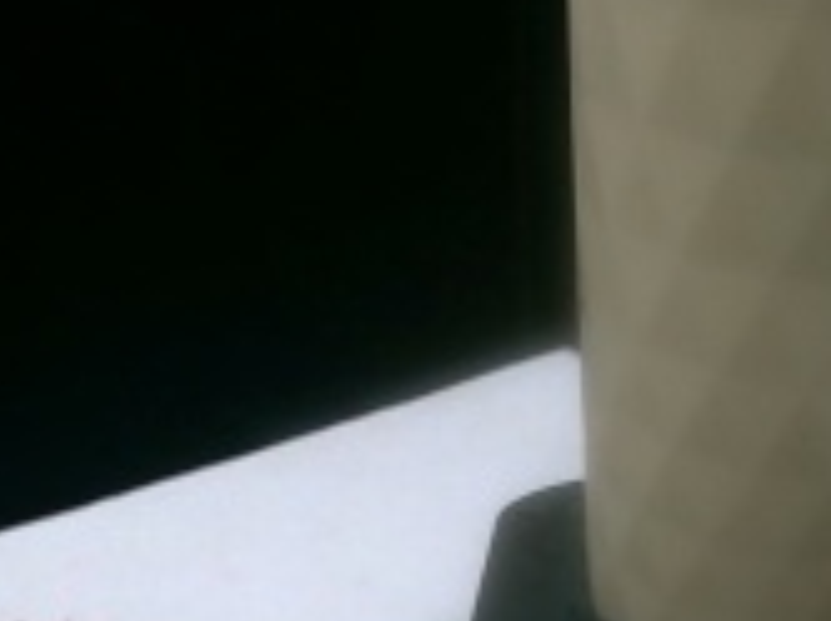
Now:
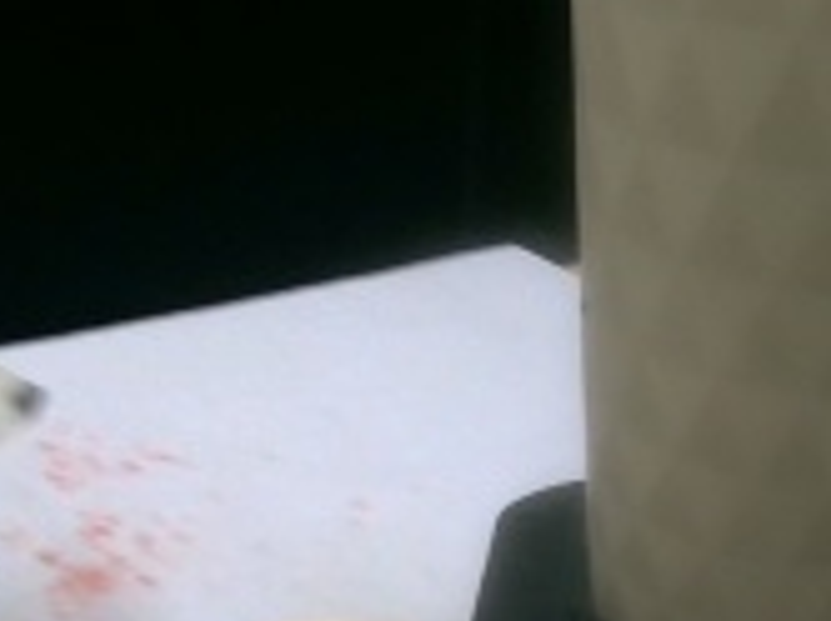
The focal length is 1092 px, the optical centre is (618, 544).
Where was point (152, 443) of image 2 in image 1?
out of view
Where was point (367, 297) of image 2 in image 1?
[405, 429]
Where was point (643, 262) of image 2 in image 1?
moved
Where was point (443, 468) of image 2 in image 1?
out of view
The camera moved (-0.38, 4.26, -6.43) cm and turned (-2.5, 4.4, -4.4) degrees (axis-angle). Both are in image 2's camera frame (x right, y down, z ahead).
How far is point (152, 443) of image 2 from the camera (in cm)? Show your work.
In image 1: out of view, so can't triangulate
Depth ≈ 43.0 cm
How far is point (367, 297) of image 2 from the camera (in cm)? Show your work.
In image 1: (405, 429)
Lens distortion: small
Without the rotation = (405, 429) rotated by (2.5, -4.4, 4.4) degrees = (327, 358)
Parallax in y = 358 − 297 = 61 px
Pixels from centre = 358 − 544 = -186 px
Depth = (focal length × move down − pixels from centre × move ahead) / parallax = (1092 × 4.26 − (-186) × (-6.43)) / 61 = (4651.92 − 1195.98) / 61 = 3455.94 / 61 = 56.7 cm
